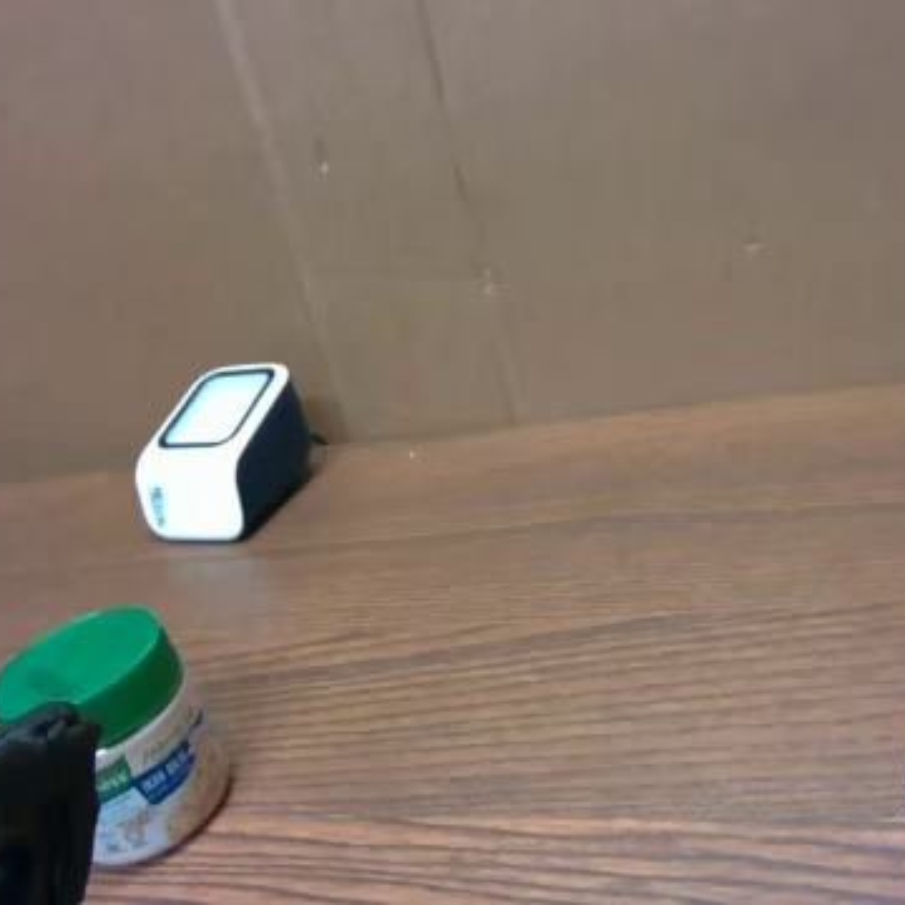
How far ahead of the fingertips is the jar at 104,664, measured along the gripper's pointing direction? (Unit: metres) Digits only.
0.177
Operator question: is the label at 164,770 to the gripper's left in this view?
yes
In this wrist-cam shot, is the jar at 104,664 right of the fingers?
no
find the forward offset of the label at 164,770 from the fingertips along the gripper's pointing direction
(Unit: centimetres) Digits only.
16.5
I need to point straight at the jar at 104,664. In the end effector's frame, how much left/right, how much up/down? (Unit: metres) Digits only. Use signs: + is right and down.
-0.163, 0.135
